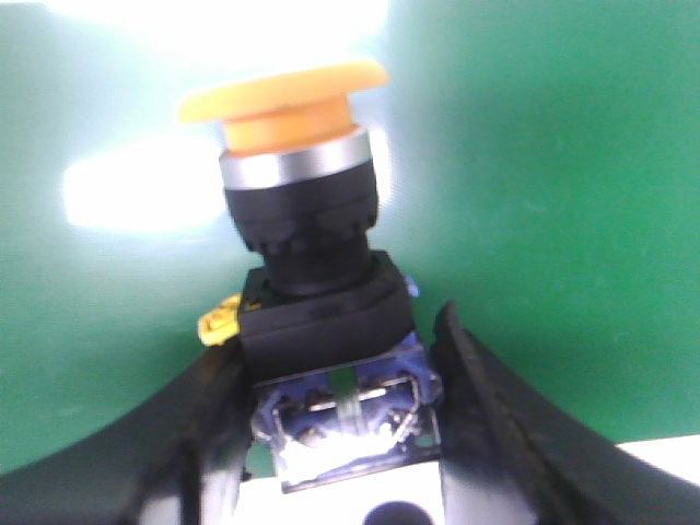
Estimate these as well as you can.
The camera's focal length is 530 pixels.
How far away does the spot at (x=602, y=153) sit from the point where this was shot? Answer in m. 0.170
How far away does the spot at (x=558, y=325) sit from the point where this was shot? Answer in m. 0.178
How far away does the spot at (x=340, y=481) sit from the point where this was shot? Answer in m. 0.113
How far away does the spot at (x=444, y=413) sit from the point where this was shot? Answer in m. 0.110
